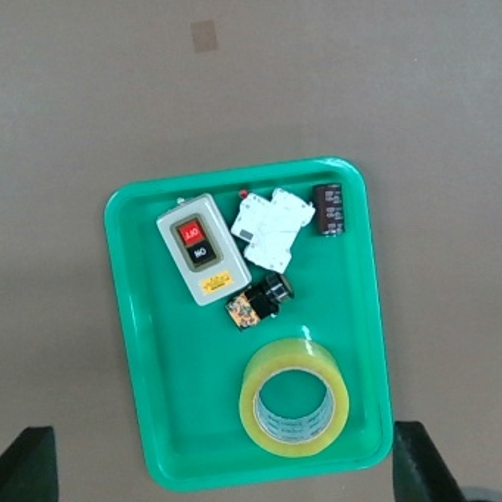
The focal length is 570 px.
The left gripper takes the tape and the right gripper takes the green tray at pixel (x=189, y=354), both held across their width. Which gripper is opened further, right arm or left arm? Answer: right arm
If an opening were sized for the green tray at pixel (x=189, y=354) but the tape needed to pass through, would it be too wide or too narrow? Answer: too wide
